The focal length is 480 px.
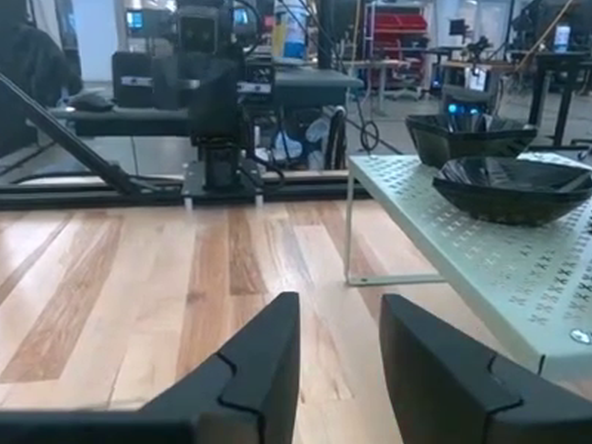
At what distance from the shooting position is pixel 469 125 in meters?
0.46

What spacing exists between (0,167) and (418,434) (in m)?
0.90

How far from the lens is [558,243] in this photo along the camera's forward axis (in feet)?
0.88

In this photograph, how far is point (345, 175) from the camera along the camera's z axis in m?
0.85

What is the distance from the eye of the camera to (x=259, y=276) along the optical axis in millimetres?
522

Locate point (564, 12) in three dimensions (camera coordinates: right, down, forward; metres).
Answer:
(2.127, -1.655, 3.793)

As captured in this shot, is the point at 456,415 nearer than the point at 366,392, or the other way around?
the point at 456,415

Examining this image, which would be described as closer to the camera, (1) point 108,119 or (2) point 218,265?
(2) point 218,265

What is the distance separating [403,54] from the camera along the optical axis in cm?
404.7

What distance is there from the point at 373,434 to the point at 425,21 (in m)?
4.12

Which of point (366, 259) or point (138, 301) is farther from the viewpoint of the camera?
point (366, 259)

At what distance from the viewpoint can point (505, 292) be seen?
215 mm

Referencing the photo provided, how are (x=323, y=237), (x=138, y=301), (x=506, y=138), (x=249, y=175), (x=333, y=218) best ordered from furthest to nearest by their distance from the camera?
(x=249, y=175) → (x=333, y=218) → (x=323, y=237) → (x=138, y=301) → (x=506, y=138)

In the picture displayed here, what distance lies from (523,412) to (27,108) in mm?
751

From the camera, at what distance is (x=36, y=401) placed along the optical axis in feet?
1.10

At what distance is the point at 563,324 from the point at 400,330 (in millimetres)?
136

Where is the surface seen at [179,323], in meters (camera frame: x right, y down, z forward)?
(-0.105, 0.092, 0.432)

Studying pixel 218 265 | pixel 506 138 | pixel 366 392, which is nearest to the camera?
pixel 366 392

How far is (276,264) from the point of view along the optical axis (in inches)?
21.67

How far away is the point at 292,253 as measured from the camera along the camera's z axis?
1.894 ft

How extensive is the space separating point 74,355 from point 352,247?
1.109ft

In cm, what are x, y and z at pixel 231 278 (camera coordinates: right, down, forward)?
(-6.9, 6.2, 51.4)

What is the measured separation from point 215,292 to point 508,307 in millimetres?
335
